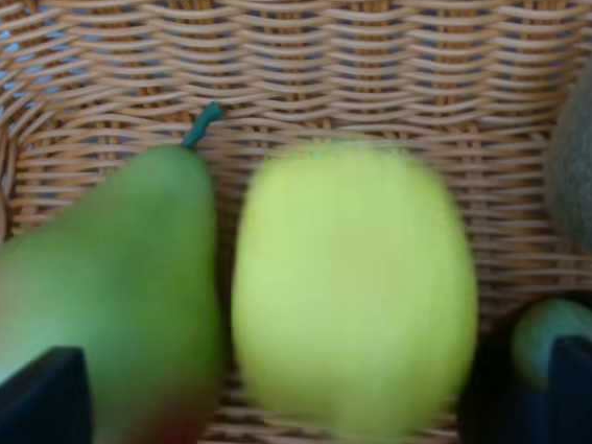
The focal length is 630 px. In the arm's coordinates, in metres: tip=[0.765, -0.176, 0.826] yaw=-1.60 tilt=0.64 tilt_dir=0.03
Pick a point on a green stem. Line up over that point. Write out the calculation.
Green stem: at (196, 132)
Where the gripper would land: (324, 372)
Error right in the image ≈ -0.047 m
Error up in the image ≈ 0.089 m
Image right, in the arm's axes = (cos(yaw), sin(yaw)) = (cos(-1.60), sin(-1.60)) = (-0.029, -1.000)
Image up, in the arm's axes = (-sin(yaw), cos(yaw)) = (1.000, -0.029)
Move = error right × image right + error up × image up = -0.047 × (-0.029, -1.000) + 0.089 × (1.000, -0.029) = (0.090, 0.044) m
Goal = tip + move = (0.765, -0.176) + (0.090, 0.044) = (0.855, -0.132) m
Length of the move = √(0.090² + 0.044²) = 0.100 m
Lined up before the move (within 0.02 m)? 0.100 ≥ 0.02, so no
